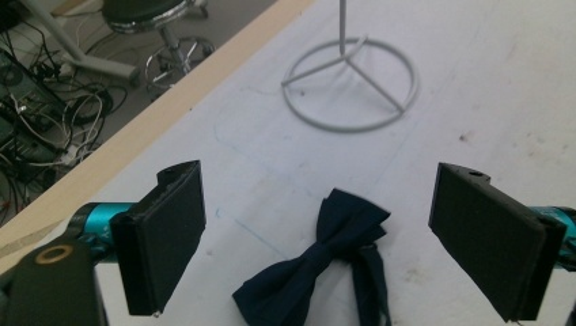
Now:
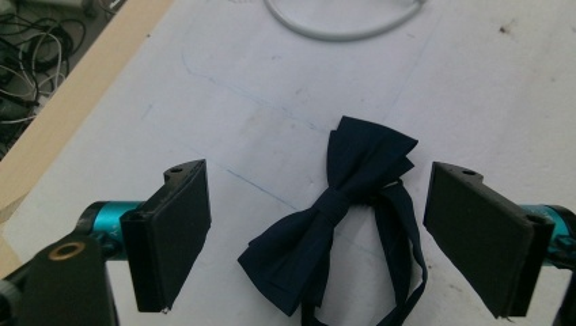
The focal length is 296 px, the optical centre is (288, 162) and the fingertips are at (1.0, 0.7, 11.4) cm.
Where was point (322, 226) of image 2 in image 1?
[306, 272]
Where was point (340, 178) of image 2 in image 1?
[326, 235]
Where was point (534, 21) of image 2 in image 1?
[485, 134]
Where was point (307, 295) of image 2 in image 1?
out of view
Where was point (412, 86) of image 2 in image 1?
[391, 171]
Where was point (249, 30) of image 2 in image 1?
[269, 115]
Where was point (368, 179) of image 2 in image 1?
[349, 238]
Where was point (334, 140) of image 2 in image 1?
[325, 206]
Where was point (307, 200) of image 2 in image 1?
[297, 252]
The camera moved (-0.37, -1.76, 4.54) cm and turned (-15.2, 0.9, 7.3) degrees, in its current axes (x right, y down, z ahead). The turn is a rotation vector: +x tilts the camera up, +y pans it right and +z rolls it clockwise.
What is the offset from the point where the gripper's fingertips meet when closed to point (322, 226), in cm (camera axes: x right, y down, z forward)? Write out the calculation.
In image 1: (306, 272)
Lens distortion: small
With the camera's turn undone = (306, 272) rotated by (15.2, -0.9, -7.3) degrees = (309, 186)
Shift in y = 186 − 226 = -40 px
Pixels from centre = 186 − 162 = 24 px
Depth = (focal length × move down − pixels from centre × move ahead) ÷ shift = (296 × (-1.76) − 24 × 4.54) ÷ (-40) = (-520.96 − 108.96) ÷ (-40) = -629.92 ÷ (-40) = 15.7 cm
Right of the camera = (x − centre x) × depth ÷ focal length = (322 − 288) × 15.7 ÷ 296 = 1.8 cm
Down from the camera = (y − centre y) × depth ÷ focal length = (226 − 162) × 15.7 ÷ 296 = 3.4 cm
From the fingertips = (right, down, depth) − fingertips = (1.8, 3.4, 15.7) − (1.0, 0.7, 11.4) = (0.8, 2.7, 4.3) cm
Between the fingers? no
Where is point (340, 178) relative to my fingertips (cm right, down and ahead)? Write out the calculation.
In image 1: (326, 235)
Lens distortion: small
With the camera's turn undone = (326, 235) rotated by (15.2, -0.9, -7.3) degrees = (324, 150)
Shift in y = 150 − 178 = -28 px
Pixels from centre = 150 − 162 = -12 px
Depth = (focal length × move down − pixels from centre × move ahead) ÷ shift = (296 × (-1.76) − (-12) × 4.54) ÷ (-28) = (-520.96 − (-54.48)) ÷ (-28) = -466.48 ÷ (-28) = 16.7 cm
Right of the camera = (x − centre x) × depth ÷ focal length = (340 − 288) × 16.7 ÷ 296 = 2.9 cm
Down from the camera = (y − centre y) × depth ÷ focal length = (178 − 162) × 16.7 ÷ 296 = 0.9 cm
From the fingertips = (right, down, depth) − fingertips = (2.9, 0.9, 16.7) − (1.0, 0.7, 11.4) = (1.9, 0.2, 5.3) cm
Between the fingers? no
